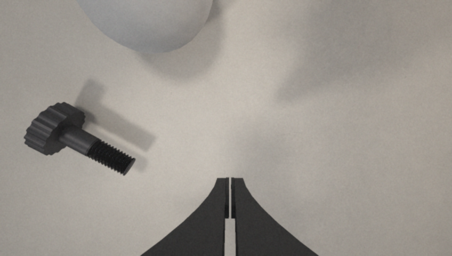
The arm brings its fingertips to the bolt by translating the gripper 11.6 centimeters left, 1.5 centimeters up and 3.5 centimeters forward.
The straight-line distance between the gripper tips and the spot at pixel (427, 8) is 16.6 centimeters.
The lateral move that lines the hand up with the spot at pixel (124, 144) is 9.0 centimeters left.
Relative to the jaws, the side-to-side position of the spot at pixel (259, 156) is 2.5 centimeters right.
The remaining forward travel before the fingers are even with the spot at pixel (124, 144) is 6.0 centimeters.
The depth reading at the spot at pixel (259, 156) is 17.4 centimeters.
